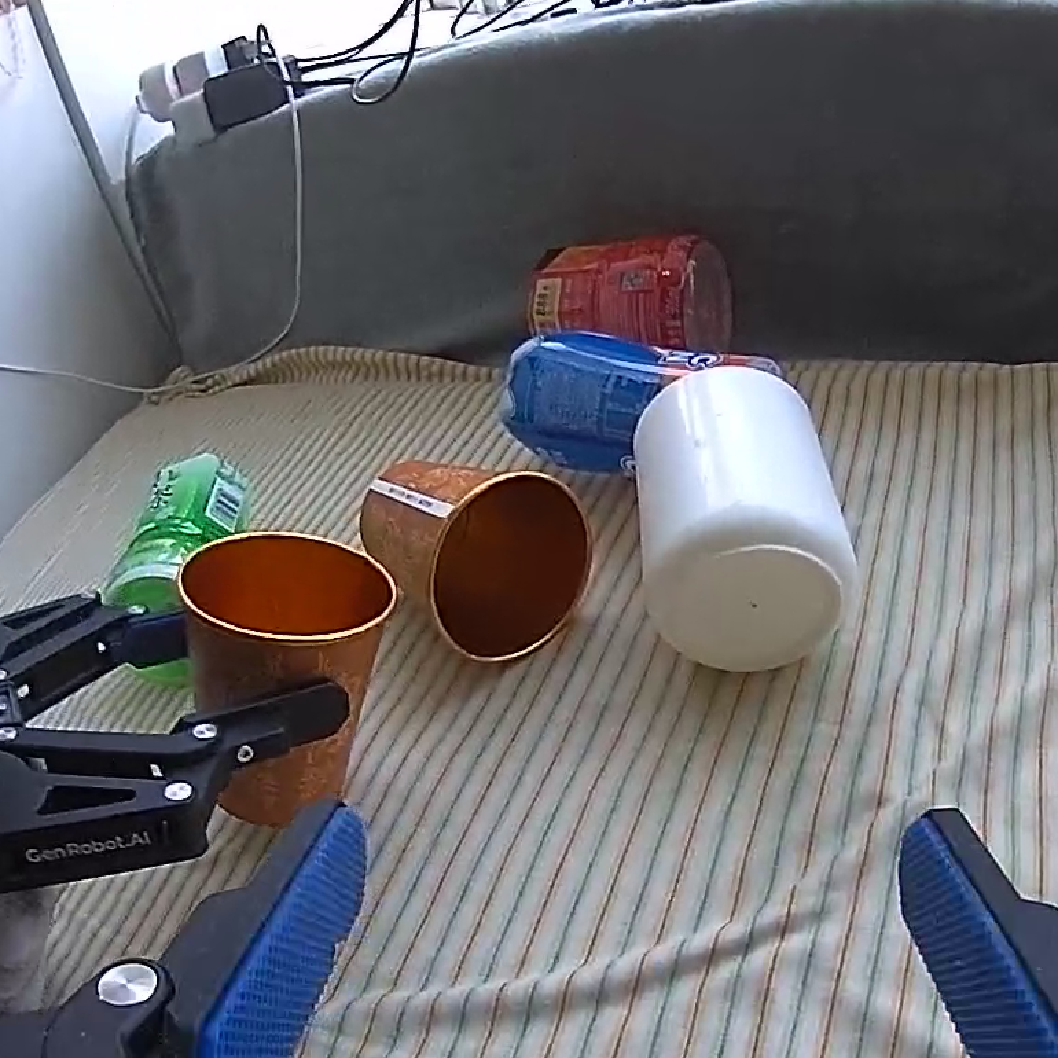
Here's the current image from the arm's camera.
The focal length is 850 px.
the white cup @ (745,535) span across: 2.5 inches
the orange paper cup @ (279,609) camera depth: 10.8 inches
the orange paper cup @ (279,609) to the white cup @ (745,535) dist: 6.2 inches
